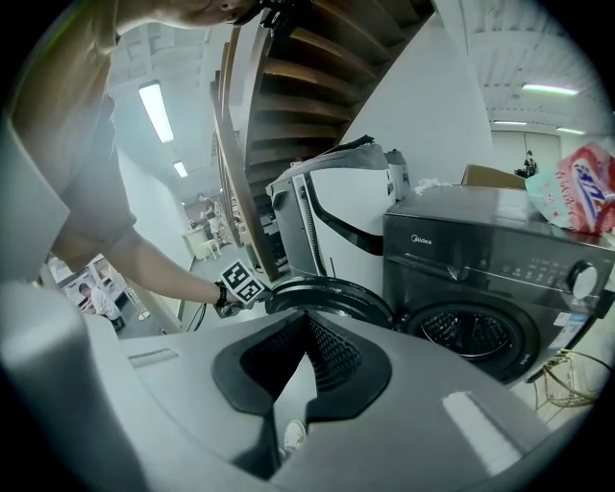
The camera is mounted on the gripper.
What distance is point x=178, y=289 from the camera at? 23.9 cm
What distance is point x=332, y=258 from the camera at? 71.3 cm
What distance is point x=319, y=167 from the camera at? 57.6 cm
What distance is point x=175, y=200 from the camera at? 274.0 cm
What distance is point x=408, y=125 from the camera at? 102.0 cm
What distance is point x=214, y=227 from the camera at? 336.5 cm
